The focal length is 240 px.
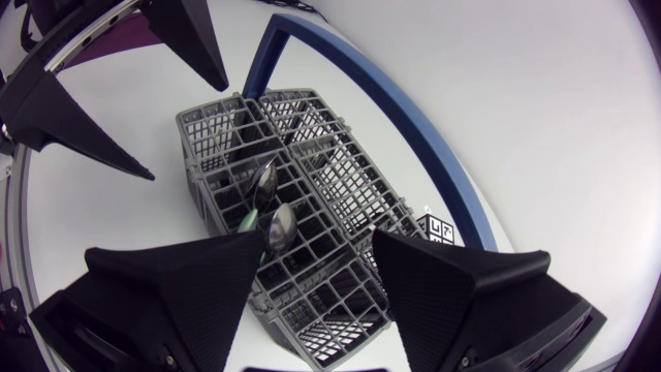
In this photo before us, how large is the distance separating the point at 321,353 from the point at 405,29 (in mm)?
736

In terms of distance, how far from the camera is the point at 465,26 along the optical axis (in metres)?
0.427

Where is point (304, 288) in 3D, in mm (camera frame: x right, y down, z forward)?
(-11, 72, 135)

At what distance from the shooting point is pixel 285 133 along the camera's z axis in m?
0.194

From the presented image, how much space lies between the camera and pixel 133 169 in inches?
3.11

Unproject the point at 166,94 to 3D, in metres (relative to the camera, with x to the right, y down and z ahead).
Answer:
(-0.249, -0.128, 0.304)

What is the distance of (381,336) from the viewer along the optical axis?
9.46 inches

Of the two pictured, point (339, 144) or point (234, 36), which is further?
point (234, 36)

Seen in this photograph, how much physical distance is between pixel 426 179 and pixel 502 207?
1.010ft

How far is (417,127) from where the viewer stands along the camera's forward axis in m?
0.091

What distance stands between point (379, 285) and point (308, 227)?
0.067m

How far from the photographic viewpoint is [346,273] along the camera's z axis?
15.5 centimetres

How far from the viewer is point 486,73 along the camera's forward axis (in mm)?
439

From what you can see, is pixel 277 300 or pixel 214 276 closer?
pixel 214 276

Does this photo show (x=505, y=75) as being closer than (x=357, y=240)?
No

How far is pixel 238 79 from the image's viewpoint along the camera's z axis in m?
0.386

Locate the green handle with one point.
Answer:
[248, 219]

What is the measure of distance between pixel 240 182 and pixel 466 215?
5.35 inches
